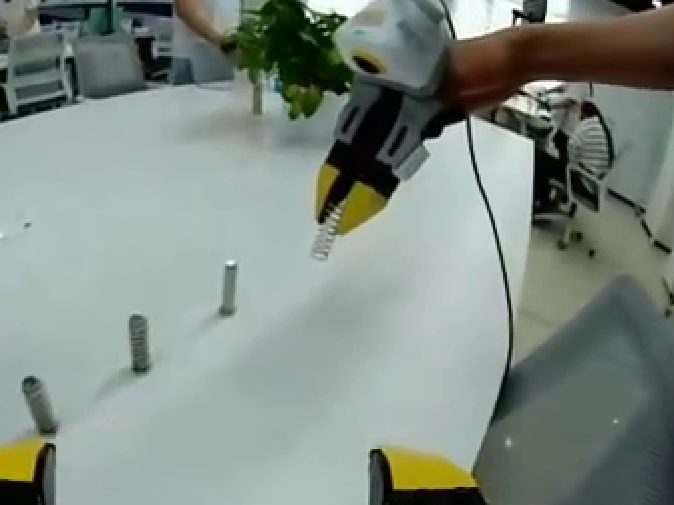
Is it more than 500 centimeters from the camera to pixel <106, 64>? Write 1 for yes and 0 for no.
0
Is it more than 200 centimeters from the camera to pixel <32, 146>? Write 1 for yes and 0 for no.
0
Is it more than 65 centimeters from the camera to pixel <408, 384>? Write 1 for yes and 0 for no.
0
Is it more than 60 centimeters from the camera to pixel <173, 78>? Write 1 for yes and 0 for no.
1
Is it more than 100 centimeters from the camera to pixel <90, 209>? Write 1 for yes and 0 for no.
0
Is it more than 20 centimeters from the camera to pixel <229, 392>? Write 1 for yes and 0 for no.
1
